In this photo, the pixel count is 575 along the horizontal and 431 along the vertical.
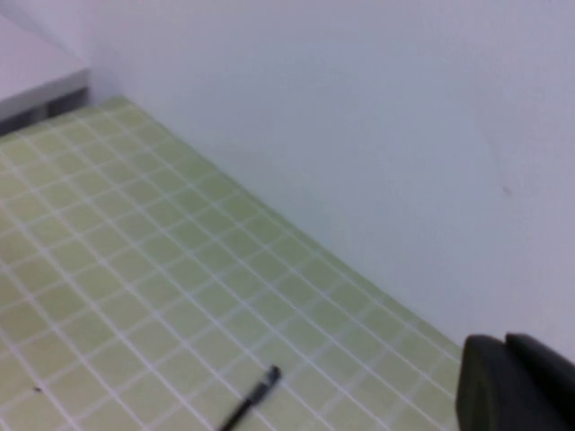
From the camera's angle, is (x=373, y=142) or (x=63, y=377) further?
(x=373, y=142)

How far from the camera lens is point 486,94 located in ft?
1.459

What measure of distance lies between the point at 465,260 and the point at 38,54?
2.095ft

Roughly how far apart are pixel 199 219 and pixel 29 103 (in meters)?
0.302

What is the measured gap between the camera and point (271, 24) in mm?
547

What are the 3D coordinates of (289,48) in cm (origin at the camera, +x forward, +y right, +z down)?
(54.9, 1.0, -17.7)

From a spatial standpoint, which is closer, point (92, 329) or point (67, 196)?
point (92, 329)

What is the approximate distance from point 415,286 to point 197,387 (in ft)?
0.849

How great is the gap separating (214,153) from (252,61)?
154 millimetres

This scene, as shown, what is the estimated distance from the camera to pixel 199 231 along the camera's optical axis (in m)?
0.615

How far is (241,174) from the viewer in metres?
0.689

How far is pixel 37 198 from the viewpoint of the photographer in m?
0.599

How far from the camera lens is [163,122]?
28.95 inches

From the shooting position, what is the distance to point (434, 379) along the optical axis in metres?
0.532

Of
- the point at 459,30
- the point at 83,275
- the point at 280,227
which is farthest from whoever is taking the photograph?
the point at 280,227

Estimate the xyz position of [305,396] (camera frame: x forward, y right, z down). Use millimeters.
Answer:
(489, 23, 157)

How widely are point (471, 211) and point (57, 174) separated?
456mm

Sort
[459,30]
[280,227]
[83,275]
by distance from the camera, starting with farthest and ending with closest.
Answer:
[280,227]
[83,275]
[459,30]

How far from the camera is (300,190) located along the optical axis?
24.92 inches

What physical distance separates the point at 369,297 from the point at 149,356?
244 millimetres

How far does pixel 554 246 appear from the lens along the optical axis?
473mm

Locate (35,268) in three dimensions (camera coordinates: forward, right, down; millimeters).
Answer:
(535, -240, 45)
